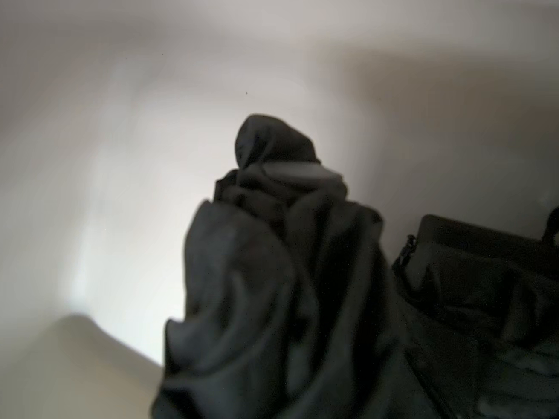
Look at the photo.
Would you say the spot at x=160, y=222 sits under 400 millimeters away from the camera? Yes or no? Answer: yes
How far away does the spot at x=151, y=65 sit from the point where this was shot? (Unit: mm) Answer: It's roughly 185 millimeters from the lens.
Does the camera see the spot at x=550, y=208 at a greater distance than the spot at x=47, y=341? Yes or no? Answer: no
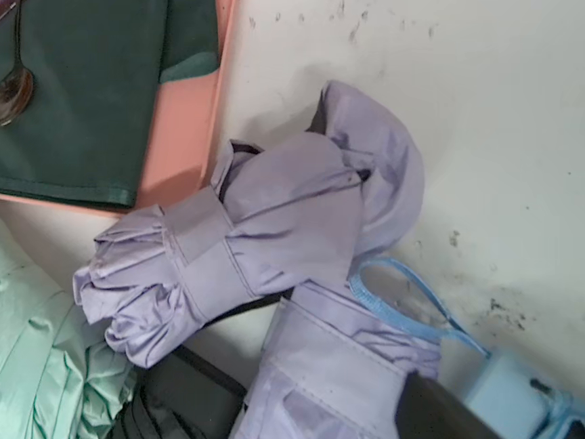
Would you say the spot at x=221, y=412 sits under 400 millimeters away from the camera? Yes or no? Answer: yes
How far away does the spot at x=70, y=248 sit from the point where this was shot? (Unit: mm) Answer: It's roughly 281 millimeters from the lens.
Does the camera see the spot at x=330, y=272 at a greater distance than the spot at x=202, y=108? Yes or no? Answer: no
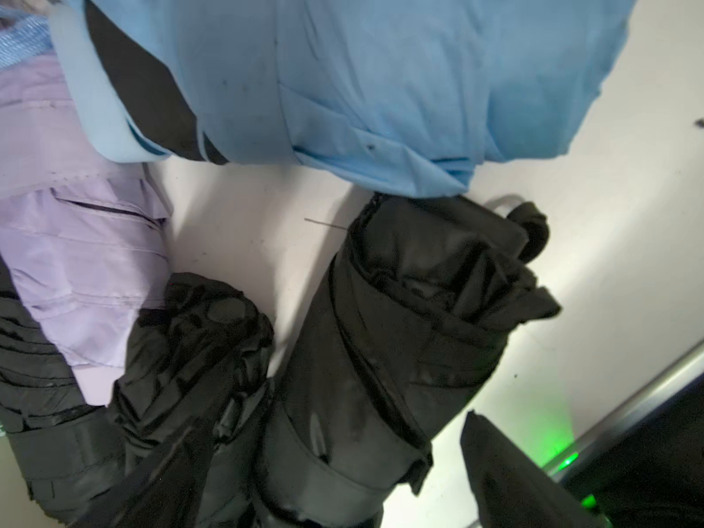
Would you say the spot at x=103, y=396 sits under 360 millimeters away from the camera? Yes or no? Answer: yes
How far away does the spot at x=340, y=429 sit from the point where this was shot? (Unit: mm) Answer: It's roughly 104 millimeters from the lens.
Does the camera see the spot at x=229, y=324 at a greater distance than the spot at x=483, y=434? Yes or no? Answer: yes
